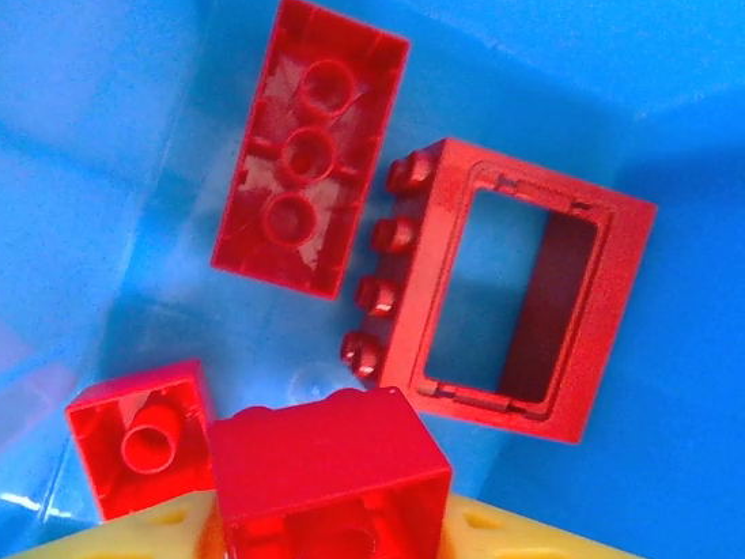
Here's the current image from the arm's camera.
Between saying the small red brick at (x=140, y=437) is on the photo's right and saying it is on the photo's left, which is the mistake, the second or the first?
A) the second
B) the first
B
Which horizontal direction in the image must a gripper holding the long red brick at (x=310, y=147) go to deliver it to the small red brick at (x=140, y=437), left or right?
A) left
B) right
A
